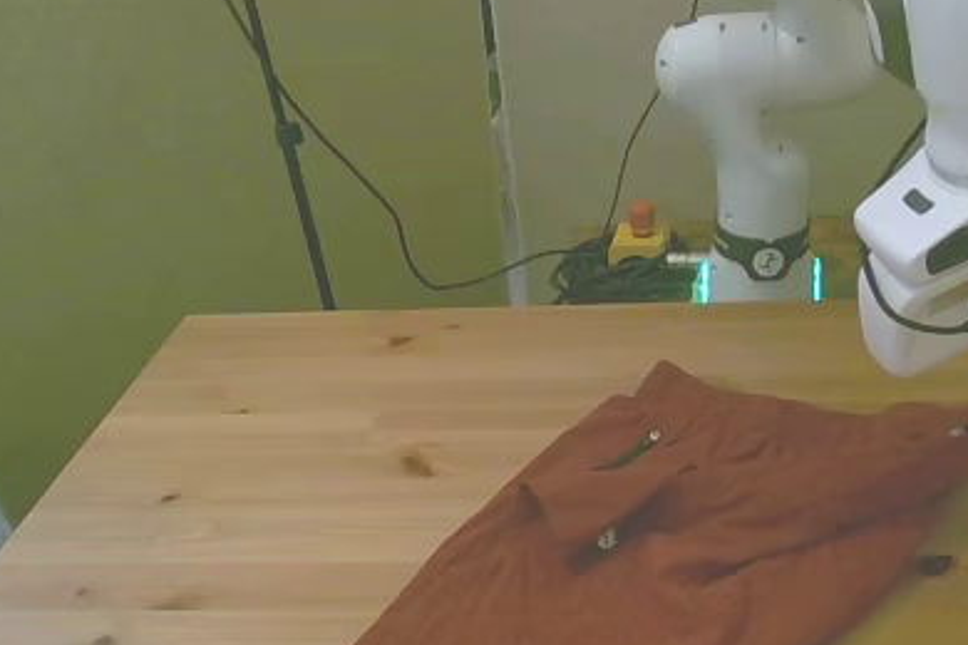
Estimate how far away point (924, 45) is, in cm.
47.8
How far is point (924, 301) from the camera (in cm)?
56.4
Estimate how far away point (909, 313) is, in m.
0.56
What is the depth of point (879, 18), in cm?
52.3
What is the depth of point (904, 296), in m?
0.54
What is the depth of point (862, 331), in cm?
59.8
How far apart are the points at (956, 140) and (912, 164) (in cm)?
5.5
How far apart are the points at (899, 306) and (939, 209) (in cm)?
5.7
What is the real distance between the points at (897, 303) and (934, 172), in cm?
7.4
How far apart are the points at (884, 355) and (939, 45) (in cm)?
18.3
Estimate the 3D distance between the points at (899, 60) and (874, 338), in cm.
15.7
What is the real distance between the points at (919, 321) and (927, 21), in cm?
17.3
